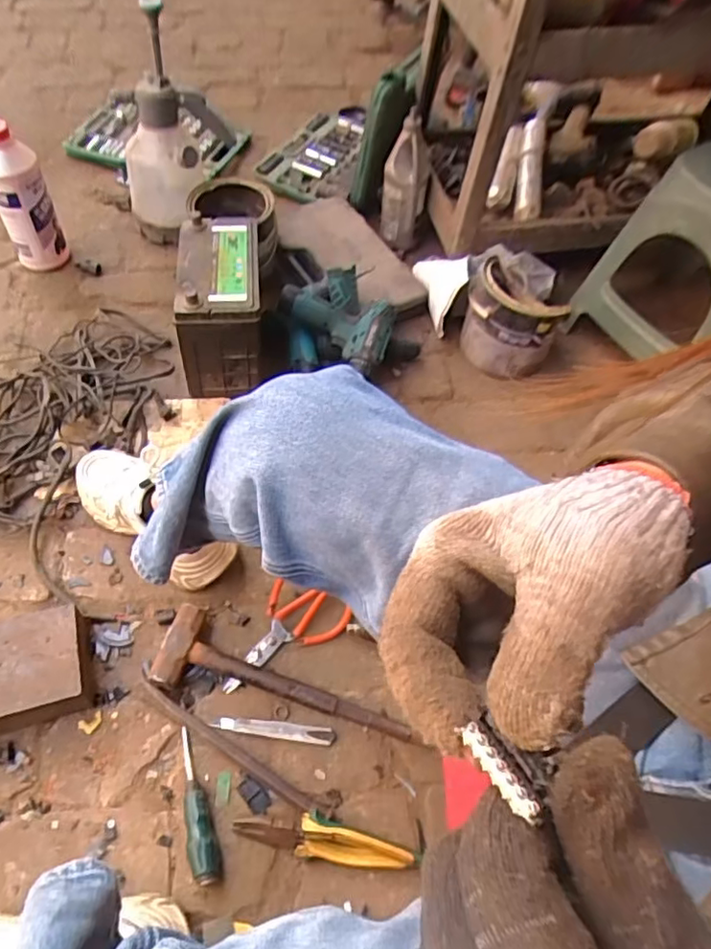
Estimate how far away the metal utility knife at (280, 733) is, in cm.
69.8
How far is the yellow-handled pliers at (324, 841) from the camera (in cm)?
63.1
